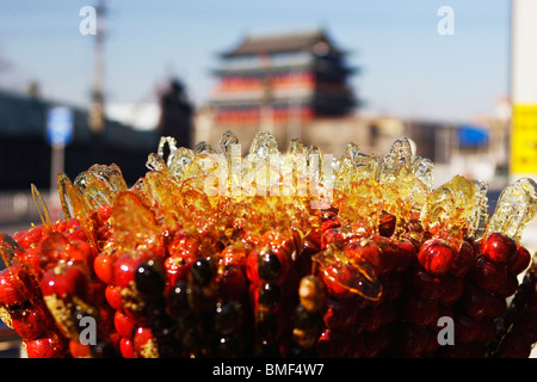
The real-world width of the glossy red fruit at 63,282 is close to 2.9cm.
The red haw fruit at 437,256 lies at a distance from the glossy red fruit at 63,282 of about 25.2cm.
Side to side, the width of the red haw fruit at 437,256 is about 2.5cm.
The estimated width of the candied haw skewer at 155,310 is 3.0cm.
